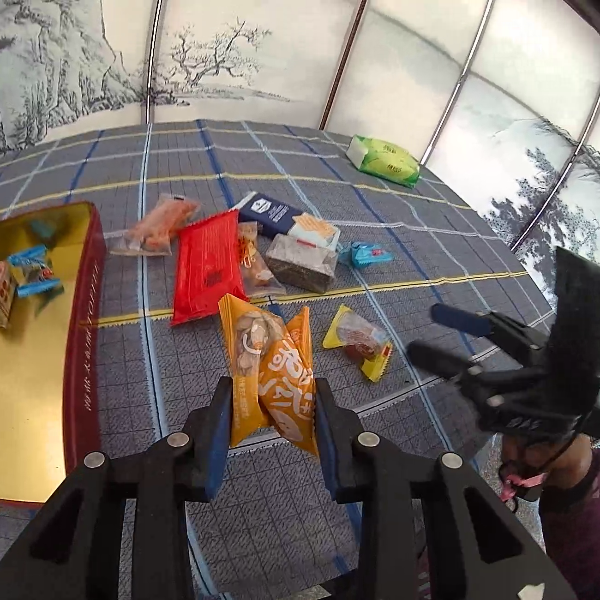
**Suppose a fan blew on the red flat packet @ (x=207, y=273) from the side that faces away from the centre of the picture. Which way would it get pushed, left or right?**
Right

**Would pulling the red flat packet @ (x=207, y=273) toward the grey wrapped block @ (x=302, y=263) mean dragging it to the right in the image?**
Yes

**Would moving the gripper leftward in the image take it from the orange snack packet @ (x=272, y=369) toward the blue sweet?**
No

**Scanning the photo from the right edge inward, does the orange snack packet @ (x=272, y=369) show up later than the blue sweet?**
Yes

